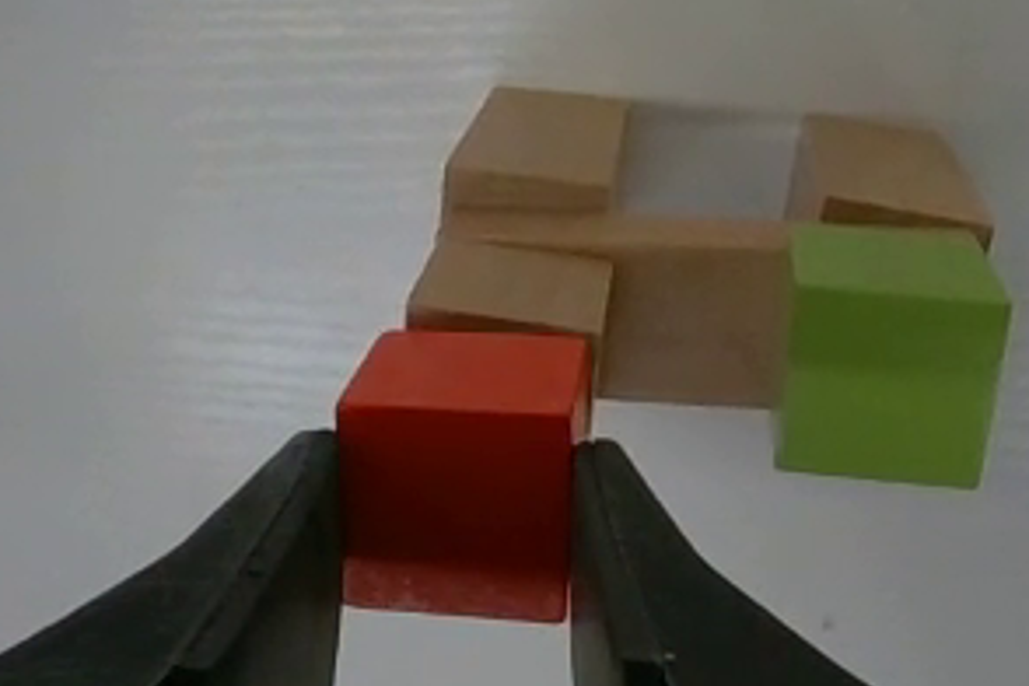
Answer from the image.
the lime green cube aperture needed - 2.5 centimetres.
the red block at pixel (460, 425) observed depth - 14.3 centimetres.
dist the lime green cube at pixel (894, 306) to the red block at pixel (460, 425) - 5.4 centimetres.
